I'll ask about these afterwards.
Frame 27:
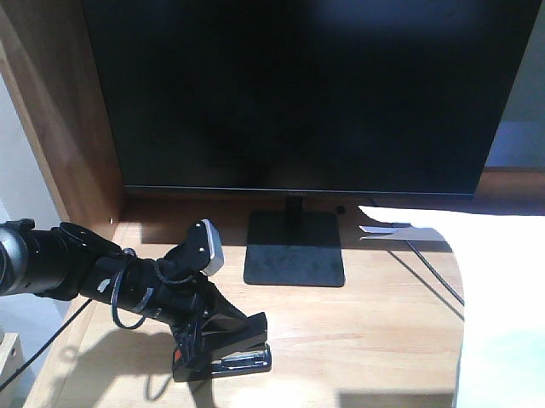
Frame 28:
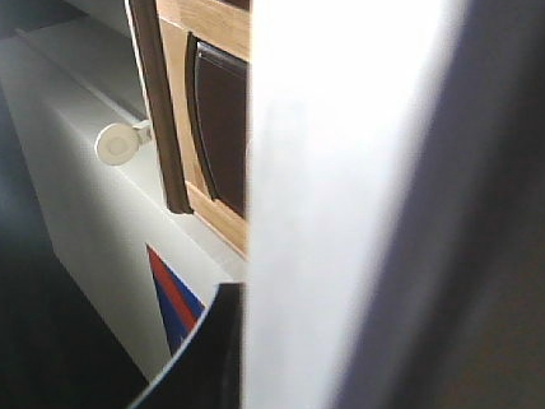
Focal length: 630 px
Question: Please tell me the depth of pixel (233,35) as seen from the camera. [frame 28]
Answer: approx. 29 inches

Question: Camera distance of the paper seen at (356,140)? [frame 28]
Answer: approx. 2 inches

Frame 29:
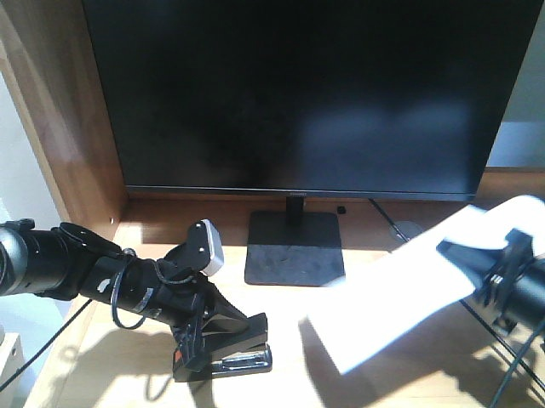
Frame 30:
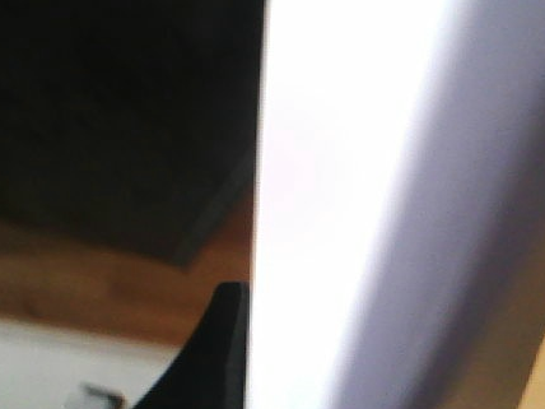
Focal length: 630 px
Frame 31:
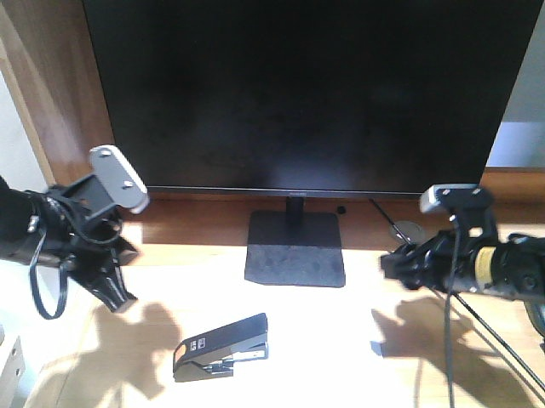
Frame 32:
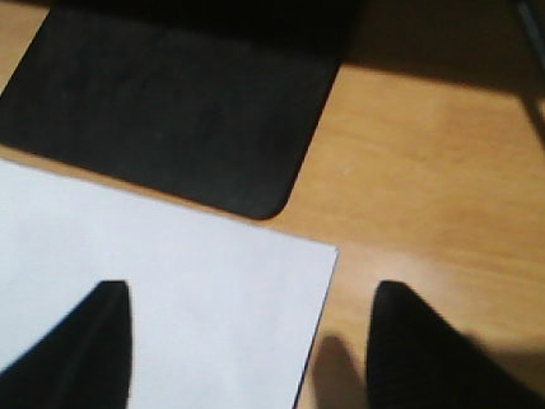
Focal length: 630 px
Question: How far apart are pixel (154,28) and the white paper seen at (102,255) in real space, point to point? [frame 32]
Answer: approx. 5 inches

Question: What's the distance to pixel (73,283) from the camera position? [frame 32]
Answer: approx. 11 inches

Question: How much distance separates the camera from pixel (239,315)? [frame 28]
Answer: approx. 4 inches

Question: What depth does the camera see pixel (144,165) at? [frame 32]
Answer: approx. 11 inches

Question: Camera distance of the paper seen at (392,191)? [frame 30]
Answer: approx. 2 inches

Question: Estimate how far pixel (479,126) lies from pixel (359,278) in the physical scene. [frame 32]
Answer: approx. 3 inches

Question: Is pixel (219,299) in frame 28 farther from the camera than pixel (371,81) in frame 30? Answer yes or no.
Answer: yes

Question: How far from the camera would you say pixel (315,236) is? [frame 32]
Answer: approx. 10 inches

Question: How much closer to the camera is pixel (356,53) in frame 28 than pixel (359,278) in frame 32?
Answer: 8 inches

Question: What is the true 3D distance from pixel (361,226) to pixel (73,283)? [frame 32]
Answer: approx. 5 inches

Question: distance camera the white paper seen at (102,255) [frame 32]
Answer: approx. 11 inches

